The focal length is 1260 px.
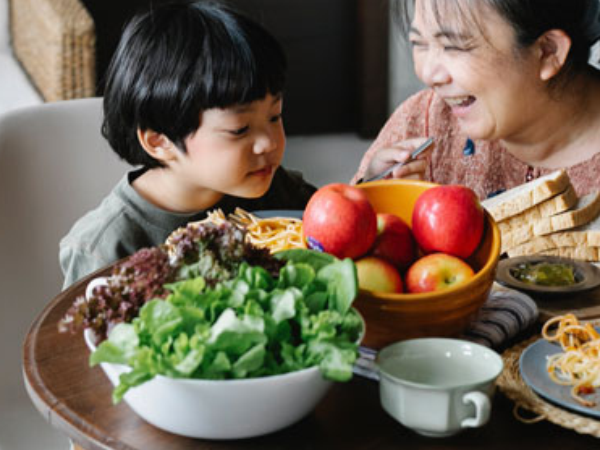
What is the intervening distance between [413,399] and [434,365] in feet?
0.26

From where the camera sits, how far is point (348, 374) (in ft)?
3.50

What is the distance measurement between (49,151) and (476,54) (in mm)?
646

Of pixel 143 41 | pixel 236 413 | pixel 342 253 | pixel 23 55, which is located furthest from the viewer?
pixel 23 55

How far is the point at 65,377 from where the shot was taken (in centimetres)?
129

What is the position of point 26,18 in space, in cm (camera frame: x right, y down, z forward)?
(-81, -61, 370)

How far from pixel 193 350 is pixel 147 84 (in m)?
0.68

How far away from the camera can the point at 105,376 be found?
4.22ft

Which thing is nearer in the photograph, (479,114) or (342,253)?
(342,253)

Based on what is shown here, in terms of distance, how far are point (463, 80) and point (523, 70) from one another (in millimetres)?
86

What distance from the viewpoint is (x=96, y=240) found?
1.67 metres

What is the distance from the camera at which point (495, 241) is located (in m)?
1.33

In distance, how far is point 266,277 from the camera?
1143 millimetres

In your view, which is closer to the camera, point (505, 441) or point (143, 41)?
point (505, 441)

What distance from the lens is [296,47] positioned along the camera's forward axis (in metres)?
4.50

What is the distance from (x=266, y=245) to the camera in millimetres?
1427

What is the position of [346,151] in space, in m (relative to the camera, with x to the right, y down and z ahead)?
(0.16, -0.26, 4.42)

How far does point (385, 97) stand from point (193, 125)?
296cm

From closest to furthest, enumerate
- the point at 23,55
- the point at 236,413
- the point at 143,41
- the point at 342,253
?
1. the point at 236,413
2. the point at 342,253
3. the point at 143,41
4. the point at 23,55

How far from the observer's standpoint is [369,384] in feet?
4.18

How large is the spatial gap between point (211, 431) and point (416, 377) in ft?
0.67

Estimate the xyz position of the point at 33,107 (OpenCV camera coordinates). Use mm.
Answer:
(-400, -176, 1873)

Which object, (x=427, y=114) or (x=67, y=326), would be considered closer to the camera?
(x=67, y=326)
